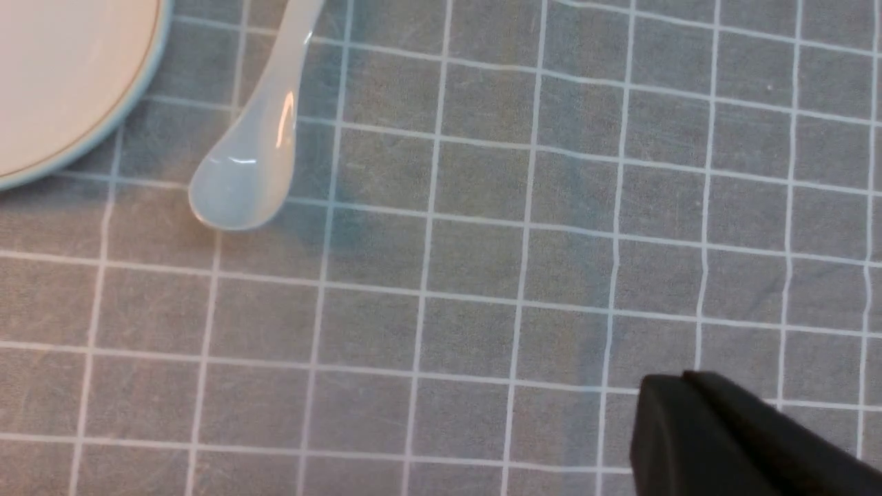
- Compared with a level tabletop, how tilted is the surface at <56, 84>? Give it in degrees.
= 8
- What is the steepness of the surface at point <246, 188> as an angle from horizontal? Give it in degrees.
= 16
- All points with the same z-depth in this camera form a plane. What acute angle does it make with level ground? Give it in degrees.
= 9
